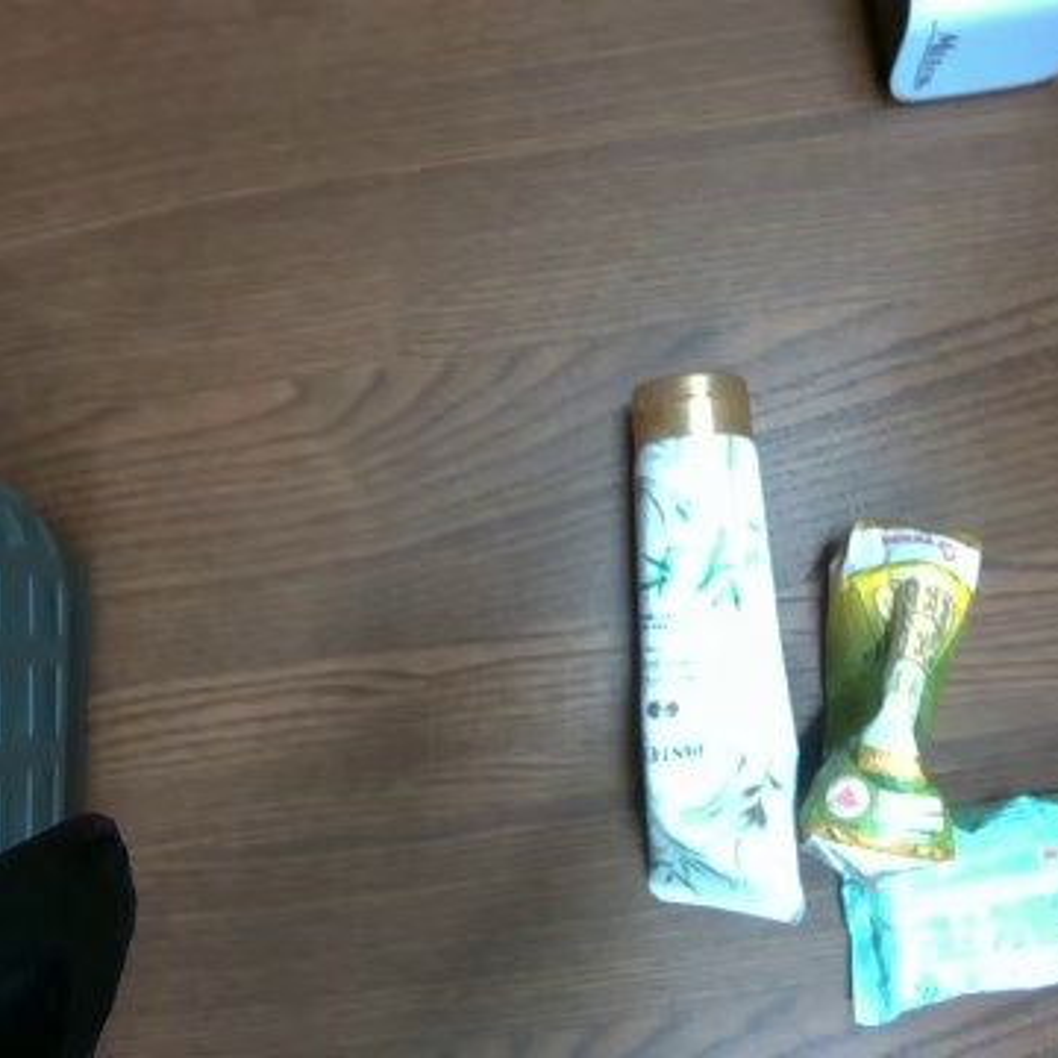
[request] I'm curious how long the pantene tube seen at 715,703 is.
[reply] 202 mm
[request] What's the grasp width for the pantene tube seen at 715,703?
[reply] 54 mm
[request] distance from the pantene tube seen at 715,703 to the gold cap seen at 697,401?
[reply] 117 mm
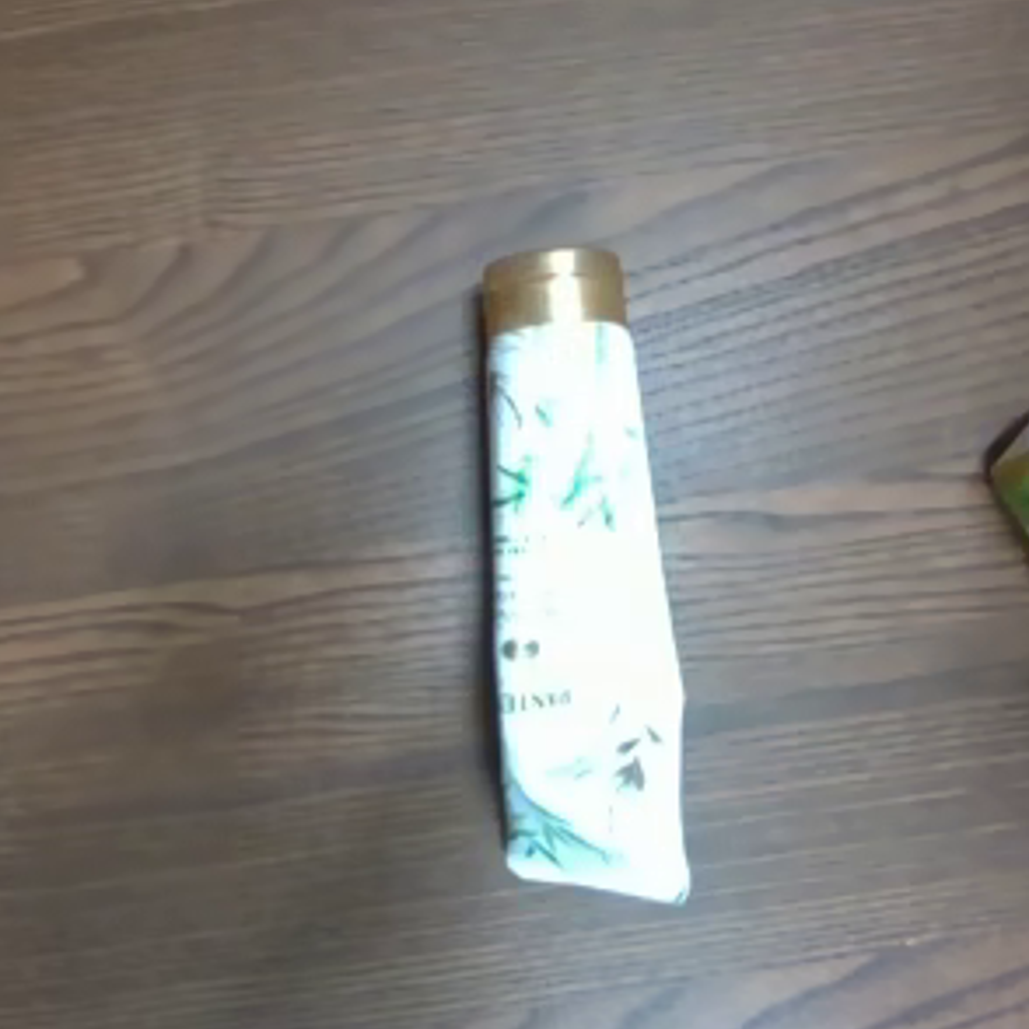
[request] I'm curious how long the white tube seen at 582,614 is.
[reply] 202 mm
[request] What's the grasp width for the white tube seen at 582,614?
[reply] 53 mm
